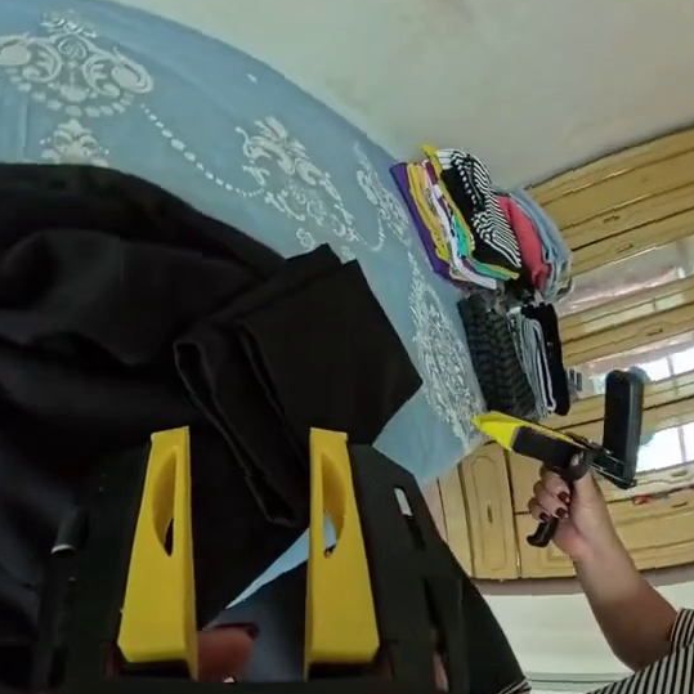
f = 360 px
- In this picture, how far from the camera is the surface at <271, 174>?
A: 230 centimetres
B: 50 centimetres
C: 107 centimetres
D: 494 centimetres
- B
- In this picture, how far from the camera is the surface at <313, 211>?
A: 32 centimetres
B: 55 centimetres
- B
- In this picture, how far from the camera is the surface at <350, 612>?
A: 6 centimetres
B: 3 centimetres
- A
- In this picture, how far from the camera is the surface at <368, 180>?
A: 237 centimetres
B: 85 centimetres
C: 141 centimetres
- B
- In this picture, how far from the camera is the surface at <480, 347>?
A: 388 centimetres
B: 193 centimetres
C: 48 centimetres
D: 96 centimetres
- D
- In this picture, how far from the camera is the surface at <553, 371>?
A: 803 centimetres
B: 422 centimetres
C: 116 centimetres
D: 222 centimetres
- C
